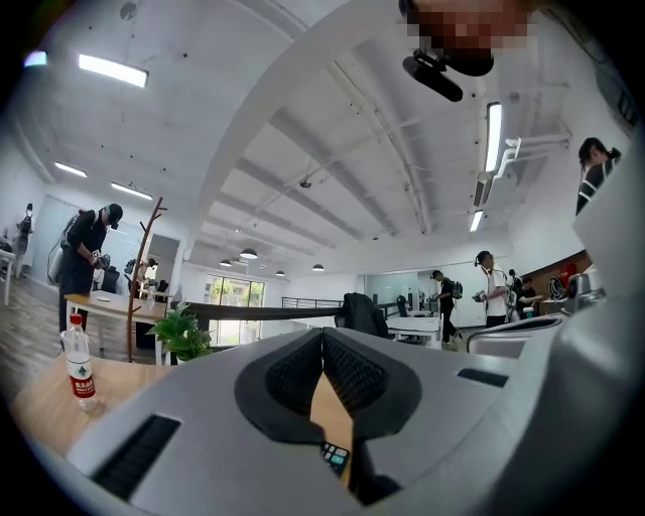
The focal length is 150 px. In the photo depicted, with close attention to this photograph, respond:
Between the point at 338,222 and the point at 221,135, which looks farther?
the point at 338,222

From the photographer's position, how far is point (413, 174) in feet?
8.07

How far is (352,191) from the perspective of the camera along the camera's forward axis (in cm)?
339.8

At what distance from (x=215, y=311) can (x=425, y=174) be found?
379.4 centimetres

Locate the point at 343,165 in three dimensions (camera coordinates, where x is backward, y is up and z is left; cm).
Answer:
(-283.5, 183.5, -46.7)

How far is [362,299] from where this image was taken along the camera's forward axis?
149.0 centimetres

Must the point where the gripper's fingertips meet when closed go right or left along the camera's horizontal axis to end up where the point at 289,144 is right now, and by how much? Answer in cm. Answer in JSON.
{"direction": "left", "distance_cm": 57.0}

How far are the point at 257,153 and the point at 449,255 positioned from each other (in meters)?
6.06

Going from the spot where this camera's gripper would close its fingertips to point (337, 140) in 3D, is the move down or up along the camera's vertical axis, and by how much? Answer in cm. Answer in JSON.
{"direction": "up", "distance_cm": 205.5}

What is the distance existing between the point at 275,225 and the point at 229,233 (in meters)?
2.23

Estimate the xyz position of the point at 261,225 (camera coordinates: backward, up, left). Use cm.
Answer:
(-526.5, 109.9, 212.0)

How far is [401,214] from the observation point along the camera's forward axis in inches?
170.50

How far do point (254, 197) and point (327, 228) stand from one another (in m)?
2.81

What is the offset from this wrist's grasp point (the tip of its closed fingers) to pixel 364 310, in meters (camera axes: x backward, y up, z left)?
(-1.308, -0.490, -0.424)

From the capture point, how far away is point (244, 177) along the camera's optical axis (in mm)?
3206

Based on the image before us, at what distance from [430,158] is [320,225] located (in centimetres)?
395.2

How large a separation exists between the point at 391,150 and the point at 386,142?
17.0 centimetres

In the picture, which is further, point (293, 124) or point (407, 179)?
point (407, 179)

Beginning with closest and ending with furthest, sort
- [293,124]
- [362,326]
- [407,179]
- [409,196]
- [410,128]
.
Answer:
1. [362,326]
2. [410,128]
3. [293,124]
4. [407,179]
5. [409,196]

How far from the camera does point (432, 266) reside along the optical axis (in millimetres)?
4435

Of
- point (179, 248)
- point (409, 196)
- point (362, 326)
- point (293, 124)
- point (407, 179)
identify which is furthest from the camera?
point (179, 248)

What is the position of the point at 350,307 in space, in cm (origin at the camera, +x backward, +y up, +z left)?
(-142.7, -51.0, -29.1)

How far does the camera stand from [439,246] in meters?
4.39

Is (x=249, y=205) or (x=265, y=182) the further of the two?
(x=249, y=205)

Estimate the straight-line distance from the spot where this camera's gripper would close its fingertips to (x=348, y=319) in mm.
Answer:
1434

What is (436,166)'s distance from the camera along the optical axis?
7.416 ft

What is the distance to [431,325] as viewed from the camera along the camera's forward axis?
156.9 centimetres
